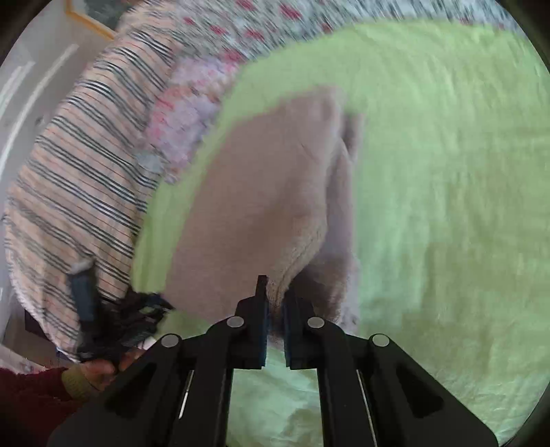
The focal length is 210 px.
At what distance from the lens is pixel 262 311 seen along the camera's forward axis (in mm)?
88

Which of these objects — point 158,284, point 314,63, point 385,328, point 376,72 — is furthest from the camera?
point 158,284

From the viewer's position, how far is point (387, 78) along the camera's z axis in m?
0.194

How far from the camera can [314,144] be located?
18.0cm

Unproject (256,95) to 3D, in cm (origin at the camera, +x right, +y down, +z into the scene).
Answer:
(-3.5, -27.6, 37.9)

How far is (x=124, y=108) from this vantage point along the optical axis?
42.8 centimetres

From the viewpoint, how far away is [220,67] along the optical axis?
45.9 cm

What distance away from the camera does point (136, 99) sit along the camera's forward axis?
0.446m

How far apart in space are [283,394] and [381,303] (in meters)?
0.126

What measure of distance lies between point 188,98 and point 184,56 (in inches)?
7.17

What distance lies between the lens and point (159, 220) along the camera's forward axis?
479 mm

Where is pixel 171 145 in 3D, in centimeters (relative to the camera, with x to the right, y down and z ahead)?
(-28.1, -22.6, 50.1)

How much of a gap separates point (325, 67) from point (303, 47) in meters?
0.114

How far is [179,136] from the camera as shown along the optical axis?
49.3 centimetres

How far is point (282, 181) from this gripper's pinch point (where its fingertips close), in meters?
0.095

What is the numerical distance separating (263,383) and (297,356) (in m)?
0.158

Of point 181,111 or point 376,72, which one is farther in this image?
point 181,111

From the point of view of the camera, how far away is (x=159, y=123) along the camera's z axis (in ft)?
1.588

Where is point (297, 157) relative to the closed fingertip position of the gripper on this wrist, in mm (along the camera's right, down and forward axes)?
(21, -101, 55)

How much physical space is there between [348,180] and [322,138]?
0.156 feet

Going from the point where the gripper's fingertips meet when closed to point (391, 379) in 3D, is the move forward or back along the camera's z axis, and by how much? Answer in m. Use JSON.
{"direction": "back", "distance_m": 0.083}

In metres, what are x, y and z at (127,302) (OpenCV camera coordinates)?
(-0.170, 0.087, 0.192)

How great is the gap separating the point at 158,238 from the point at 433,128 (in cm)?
54.1

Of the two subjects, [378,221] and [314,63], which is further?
[314,63]

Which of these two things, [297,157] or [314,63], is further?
[314,63]

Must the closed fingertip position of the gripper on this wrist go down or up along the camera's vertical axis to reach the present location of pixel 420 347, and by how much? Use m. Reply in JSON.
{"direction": "down", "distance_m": 0.049}

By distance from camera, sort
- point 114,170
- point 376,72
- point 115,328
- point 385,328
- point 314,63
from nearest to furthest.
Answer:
point 385,328 → point 115,328 → point 376,72 → point 314,63 → point 114,170
